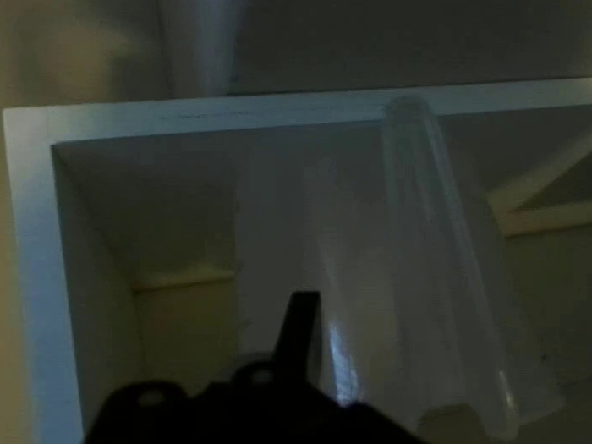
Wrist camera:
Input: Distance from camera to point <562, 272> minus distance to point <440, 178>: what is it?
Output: Compared with point <440, 178>, point <562, 272> is farther from the lens by 42.7 centimetres.
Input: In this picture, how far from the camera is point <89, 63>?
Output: Seen from the camera, point <89, 63> lies at a depth of 62.6 centimetres.
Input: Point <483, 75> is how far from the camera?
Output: Point <483, 75> lies at roughly 24.3 centimetres from the camera.
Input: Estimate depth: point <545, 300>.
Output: From the lens, point <545, 300> is about 63.4 centimetres away.
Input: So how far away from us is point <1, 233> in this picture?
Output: Point <1, 233> has a depth from the camera of 58.6 centimetres.
